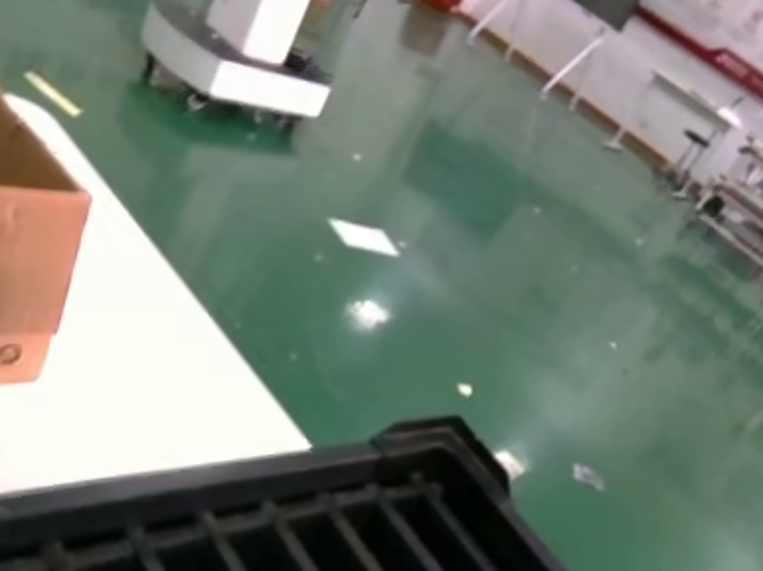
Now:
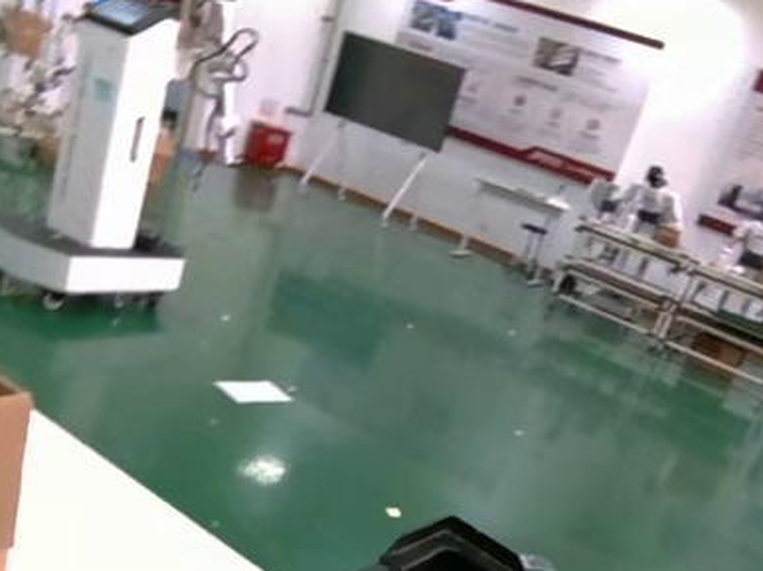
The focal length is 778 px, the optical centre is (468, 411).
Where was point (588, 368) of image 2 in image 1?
[707, 297]
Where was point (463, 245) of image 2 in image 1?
[618, 138]
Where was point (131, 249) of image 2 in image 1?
[281, 66]
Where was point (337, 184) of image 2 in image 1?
[506, 43]
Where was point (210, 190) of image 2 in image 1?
[377, 21]
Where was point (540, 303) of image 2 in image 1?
[679, 218]
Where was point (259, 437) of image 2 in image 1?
[360, 283]
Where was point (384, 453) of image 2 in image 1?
[474, 330]
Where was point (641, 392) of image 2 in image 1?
[755, 336]
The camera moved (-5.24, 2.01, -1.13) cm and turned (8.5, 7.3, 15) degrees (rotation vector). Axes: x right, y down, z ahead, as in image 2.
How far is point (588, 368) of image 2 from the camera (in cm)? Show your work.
Same point in image 1: (707, 297)
Lens distortion: small
Corrected for the turn = (707, 297) rotated by (-8.5, -7.3, -15) degrees = (579, 371)
Parallax in x = 579 − 588 = -9 px, too small to triangulate
Depth ≈ 543.2 cm
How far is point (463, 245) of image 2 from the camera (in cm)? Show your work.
Same point in image 1: (618, 138)
Lens distortion: small
Corrected for the turn = (618, 138) rotated by (-8.5, -7.3, -15) degrees = (457, 248)
Parallax in x = 457 − 463 = -6 px, too small to triangulate
Depth ≈ 818.1 cm
